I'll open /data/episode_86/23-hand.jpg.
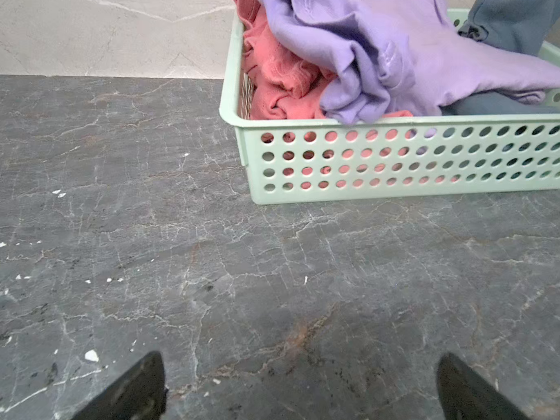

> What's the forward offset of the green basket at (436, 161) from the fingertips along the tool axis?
around 0.150m
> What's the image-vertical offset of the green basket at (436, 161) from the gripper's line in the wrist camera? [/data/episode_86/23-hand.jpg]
up: 0.019m
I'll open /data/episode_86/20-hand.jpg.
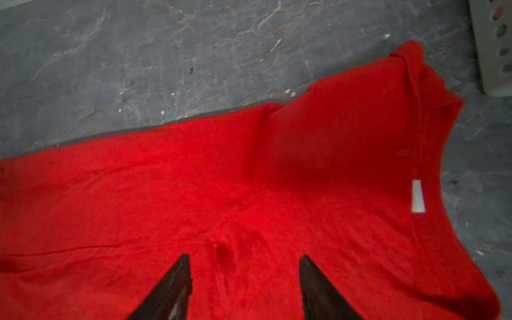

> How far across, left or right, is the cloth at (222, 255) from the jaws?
left: 0.023m
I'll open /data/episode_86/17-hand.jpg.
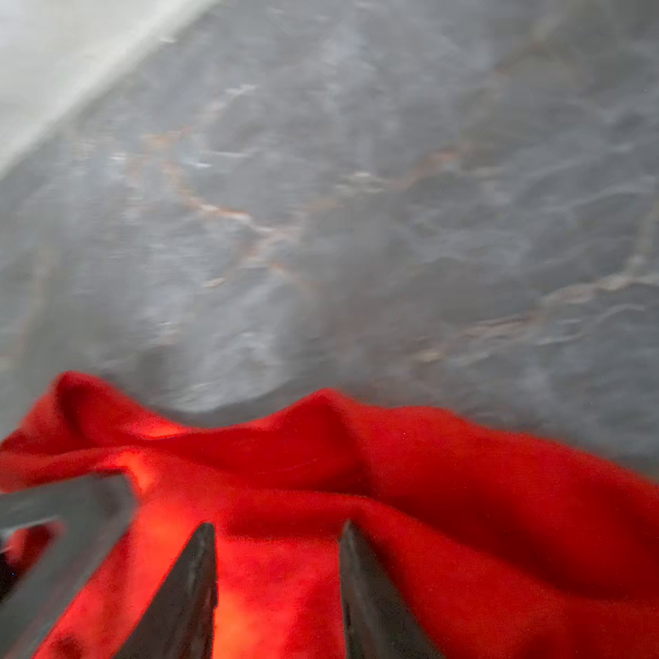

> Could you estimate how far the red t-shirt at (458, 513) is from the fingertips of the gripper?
around 0.046m
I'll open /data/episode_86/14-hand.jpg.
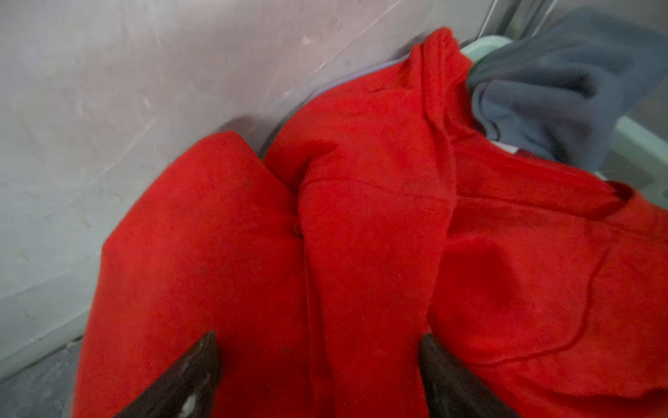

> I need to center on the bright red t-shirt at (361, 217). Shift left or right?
right
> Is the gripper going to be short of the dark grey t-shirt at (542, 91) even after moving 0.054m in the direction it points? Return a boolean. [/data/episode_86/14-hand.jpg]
true
